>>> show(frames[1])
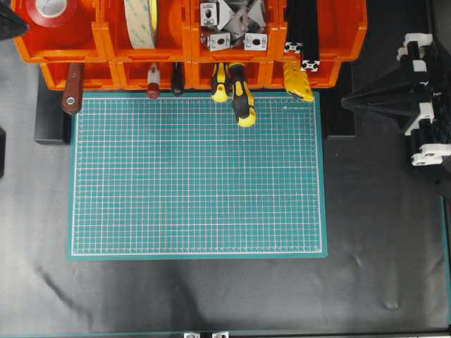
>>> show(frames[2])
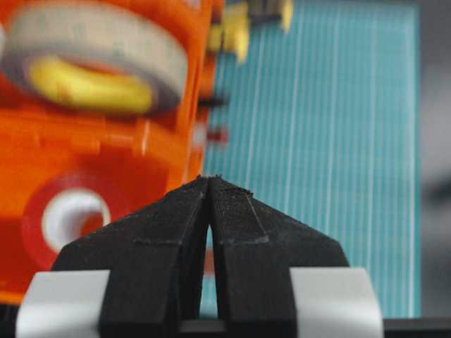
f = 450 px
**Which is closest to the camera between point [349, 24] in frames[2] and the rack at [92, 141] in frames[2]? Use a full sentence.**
The nearer to the camera, of point [349, 24] in frames[2] and the rack at [92, 141] in frames[2], is the rack at [92, 141] in frames[2].

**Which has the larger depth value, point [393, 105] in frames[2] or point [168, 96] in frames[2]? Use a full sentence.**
Checking point [393, 105] in frames[2] against point [168, 96] in frames[2], the farther from the camera turns out to be point [393, 105] in frames[2].

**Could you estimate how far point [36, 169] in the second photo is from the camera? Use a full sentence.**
From where the picture was taken, point [36, 169] in the second photo is about 33.7 centimetres away.

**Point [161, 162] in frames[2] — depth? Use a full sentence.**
The depth of point [161, 162] in frames[2] is 28.8 centimetres.

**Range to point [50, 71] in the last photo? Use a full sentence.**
The distance from the camera to point [50, 71] in the last photo comes out to 30.1 centimetres.

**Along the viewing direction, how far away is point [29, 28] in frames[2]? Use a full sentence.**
The photo places point [29, 28] in frames[2] at a depth of 24.9 centimetres.

